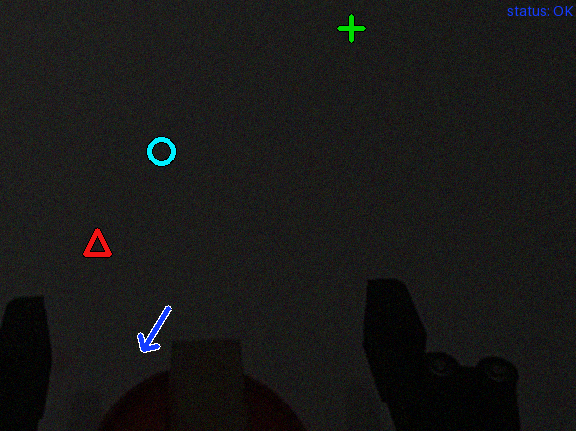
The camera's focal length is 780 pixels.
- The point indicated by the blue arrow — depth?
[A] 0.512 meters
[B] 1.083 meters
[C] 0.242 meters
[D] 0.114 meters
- [C] 0.242 meters
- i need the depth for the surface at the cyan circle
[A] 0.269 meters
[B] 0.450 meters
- [A] 0.269 meters
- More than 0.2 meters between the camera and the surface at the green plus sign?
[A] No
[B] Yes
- [B] Yes
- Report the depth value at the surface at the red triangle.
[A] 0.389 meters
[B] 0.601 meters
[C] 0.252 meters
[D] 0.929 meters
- [C] 0.252 meters
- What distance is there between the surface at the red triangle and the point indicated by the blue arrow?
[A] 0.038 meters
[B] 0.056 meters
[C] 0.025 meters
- [A] 0.038 meters
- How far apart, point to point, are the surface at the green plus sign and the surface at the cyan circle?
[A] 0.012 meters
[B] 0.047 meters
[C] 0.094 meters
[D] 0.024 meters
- [C] 0.094 meters
